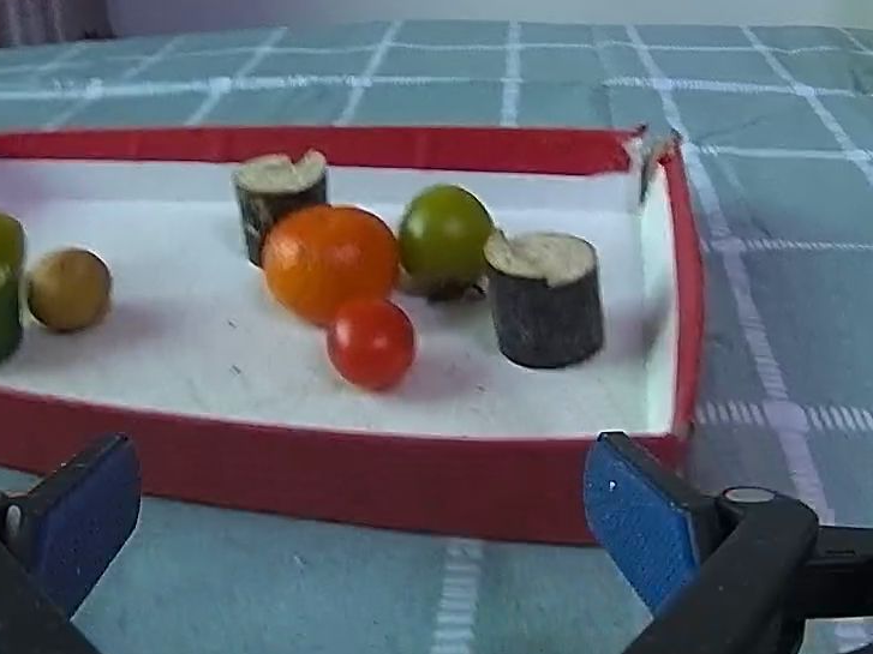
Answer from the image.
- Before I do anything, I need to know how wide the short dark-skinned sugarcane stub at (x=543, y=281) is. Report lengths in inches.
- 1.3 inches
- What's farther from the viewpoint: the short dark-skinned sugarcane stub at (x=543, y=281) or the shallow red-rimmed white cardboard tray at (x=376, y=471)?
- The short dark-skinned sugarcane stub
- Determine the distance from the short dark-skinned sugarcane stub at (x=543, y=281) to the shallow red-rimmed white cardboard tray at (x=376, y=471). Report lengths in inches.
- 3.4 inches
